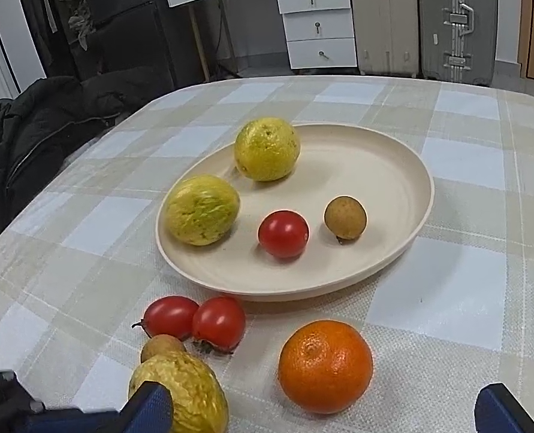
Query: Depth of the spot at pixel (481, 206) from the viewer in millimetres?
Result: 252
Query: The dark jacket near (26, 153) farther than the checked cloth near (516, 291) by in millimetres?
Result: 515
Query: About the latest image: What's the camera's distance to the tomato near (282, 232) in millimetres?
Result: 230
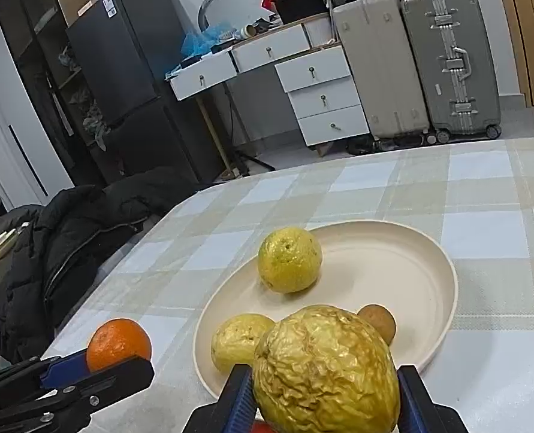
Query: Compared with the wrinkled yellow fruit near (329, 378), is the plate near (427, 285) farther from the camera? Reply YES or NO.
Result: YES
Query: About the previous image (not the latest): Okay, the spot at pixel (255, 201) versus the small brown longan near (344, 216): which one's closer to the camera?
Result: small brown longan near (344, 216)
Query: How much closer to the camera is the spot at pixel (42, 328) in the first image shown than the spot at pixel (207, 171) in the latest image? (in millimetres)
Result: 2197
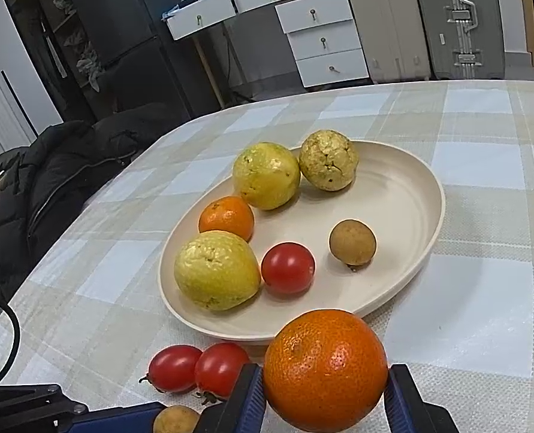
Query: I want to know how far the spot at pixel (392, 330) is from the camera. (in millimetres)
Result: 181
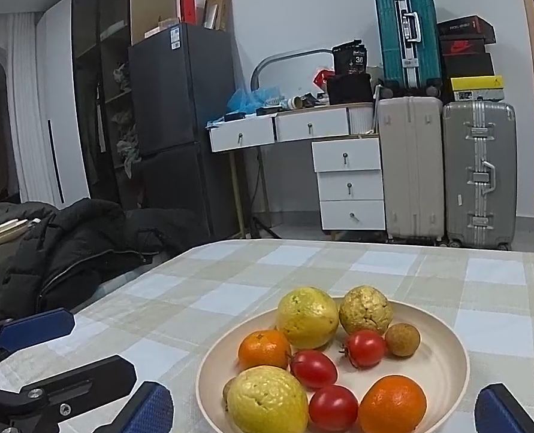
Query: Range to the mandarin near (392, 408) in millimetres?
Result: 182
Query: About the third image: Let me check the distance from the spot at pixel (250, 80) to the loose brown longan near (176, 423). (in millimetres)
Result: 2556
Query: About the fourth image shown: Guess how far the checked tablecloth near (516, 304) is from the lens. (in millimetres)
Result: 327
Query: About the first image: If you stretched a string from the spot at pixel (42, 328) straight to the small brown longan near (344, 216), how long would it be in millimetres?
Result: 254
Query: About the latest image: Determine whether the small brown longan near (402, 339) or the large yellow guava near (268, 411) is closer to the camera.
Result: large yellow guava
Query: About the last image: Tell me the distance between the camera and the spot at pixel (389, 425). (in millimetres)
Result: 179
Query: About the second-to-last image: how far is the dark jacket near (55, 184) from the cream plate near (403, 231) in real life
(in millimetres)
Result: 808
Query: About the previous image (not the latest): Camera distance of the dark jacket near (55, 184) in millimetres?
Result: 773
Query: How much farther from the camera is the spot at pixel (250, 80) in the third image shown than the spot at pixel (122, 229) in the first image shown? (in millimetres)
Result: 2143
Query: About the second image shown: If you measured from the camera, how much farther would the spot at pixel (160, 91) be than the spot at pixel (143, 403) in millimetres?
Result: 1883
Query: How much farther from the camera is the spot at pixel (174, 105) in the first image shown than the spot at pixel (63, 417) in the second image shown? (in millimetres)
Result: 517
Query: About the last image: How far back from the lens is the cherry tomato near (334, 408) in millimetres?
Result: 204
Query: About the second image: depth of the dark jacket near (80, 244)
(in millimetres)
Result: 819
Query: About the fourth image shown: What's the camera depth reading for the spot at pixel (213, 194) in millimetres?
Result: 2411
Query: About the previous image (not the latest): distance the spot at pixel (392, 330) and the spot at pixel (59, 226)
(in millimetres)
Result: 803
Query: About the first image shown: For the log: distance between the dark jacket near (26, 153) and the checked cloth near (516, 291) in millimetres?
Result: 895
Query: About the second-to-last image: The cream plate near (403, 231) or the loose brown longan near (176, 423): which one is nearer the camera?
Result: loose brown longan
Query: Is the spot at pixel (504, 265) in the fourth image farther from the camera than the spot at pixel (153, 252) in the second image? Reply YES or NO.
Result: NO
